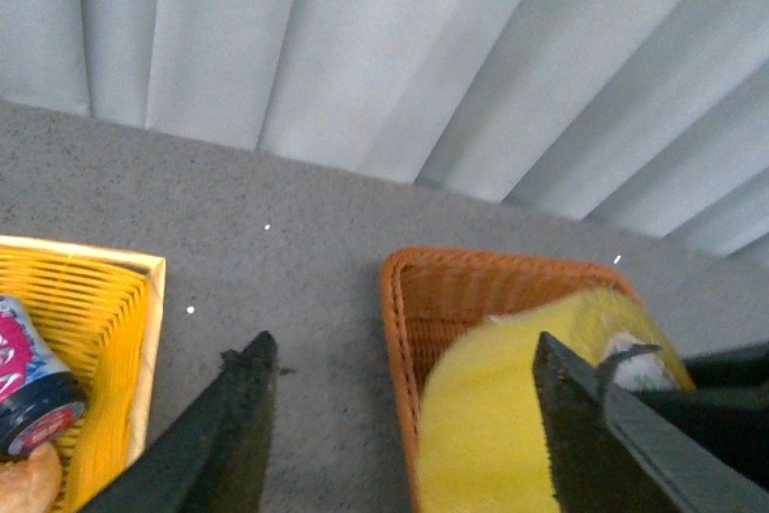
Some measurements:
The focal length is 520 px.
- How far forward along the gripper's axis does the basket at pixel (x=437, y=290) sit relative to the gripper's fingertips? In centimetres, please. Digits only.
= 28.0
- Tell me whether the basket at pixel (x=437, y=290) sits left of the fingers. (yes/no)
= No.
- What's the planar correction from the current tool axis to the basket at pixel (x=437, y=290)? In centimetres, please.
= 6.1 right and 17.3 down
